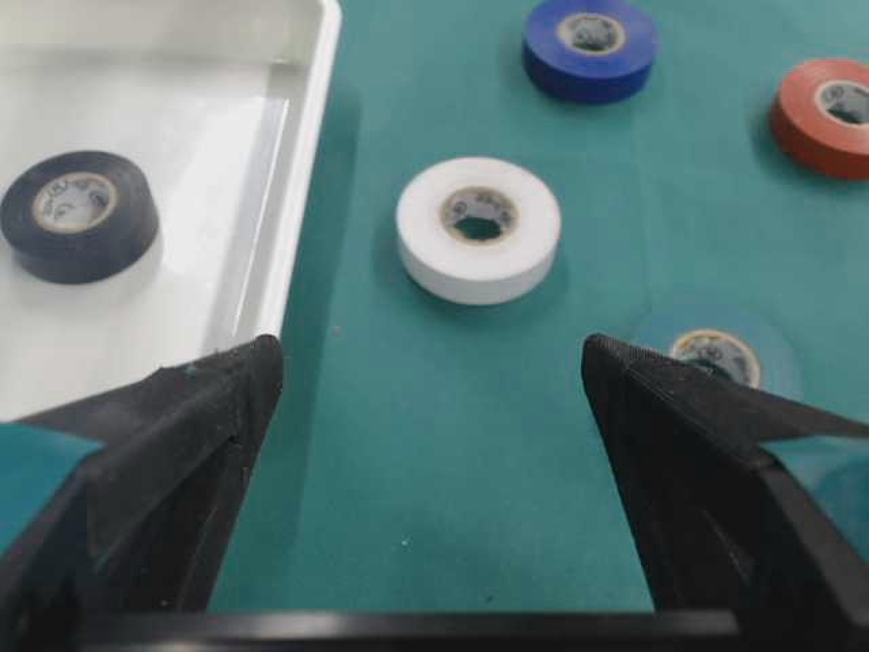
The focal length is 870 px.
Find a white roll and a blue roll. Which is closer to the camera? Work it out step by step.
White roll: at (478, 220), depth ≈ 41.9 cm
Blue roll: at (589, 48), depth ≈ 48.9 cm
Comparison: 41.9 < 48.9
Answer: white roll
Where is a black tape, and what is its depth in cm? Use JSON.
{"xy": [106, 189], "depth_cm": 40.0}
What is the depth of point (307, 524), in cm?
33.3
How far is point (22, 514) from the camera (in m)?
0.090
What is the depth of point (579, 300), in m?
0.398
